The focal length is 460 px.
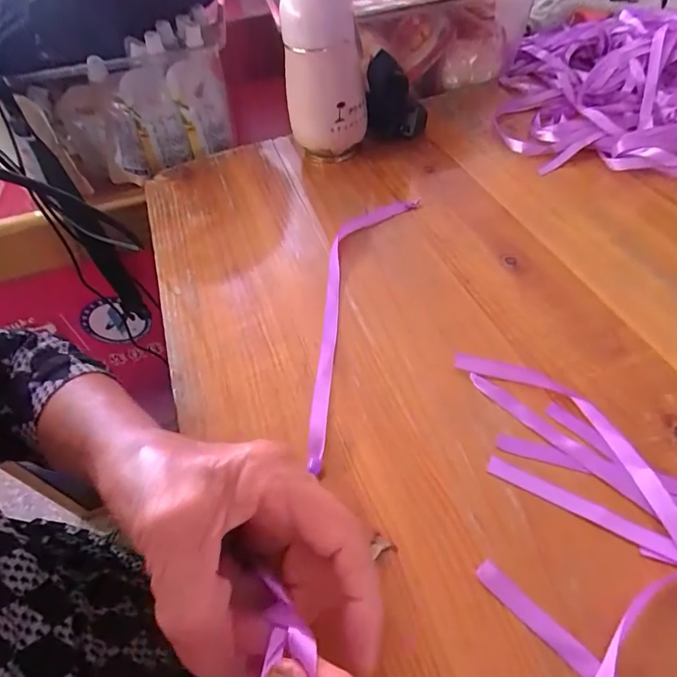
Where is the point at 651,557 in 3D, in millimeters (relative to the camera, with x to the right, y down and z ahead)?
(150, 105, 213)

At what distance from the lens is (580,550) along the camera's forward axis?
0.721 ft

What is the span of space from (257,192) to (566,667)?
0.431 m

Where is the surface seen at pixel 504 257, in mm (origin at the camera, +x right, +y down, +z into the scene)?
(131, -64, 358)

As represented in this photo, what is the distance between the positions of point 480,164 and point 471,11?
0.690ft

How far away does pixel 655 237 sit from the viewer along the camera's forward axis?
353mm

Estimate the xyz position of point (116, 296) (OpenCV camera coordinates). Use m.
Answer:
(-0.295, -0.055, 0.626)

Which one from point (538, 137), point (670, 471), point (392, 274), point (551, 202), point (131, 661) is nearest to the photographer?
point (670, 471)

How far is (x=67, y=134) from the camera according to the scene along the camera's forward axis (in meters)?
0.524

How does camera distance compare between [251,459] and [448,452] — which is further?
[448,452]

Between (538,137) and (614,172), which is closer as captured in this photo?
(614,172)

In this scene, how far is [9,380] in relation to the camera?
0.978ft

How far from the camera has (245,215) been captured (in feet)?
1.454

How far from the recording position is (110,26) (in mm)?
484

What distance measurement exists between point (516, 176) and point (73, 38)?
47.9cm

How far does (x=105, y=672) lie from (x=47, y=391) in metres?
0.164

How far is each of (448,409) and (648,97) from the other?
0.431 metres

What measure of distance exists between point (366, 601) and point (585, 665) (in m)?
0.109

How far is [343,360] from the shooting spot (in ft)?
1.034

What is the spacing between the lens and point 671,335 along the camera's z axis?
0.297 meters

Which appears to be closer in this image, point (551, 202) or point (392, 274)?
point (392, 274)

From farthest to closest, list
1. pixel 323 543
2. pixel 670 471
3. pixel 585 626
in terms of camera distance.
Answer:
pixel 670 471 > pixel 585 626 > pixel 323 543

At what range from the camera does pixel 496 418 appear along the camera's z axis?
0.271m
